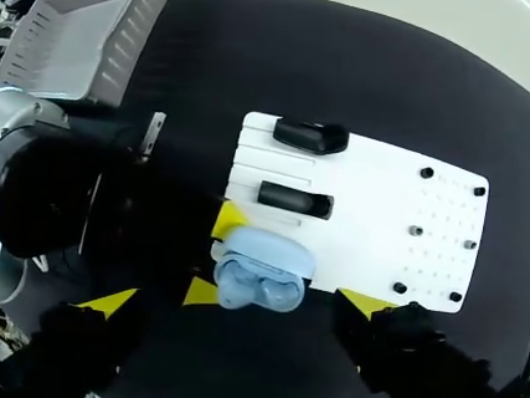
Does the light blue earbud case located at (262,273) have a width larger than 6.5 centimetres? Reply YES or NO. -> NO
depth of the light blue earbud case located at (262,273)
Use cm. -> 12.9 centimetres
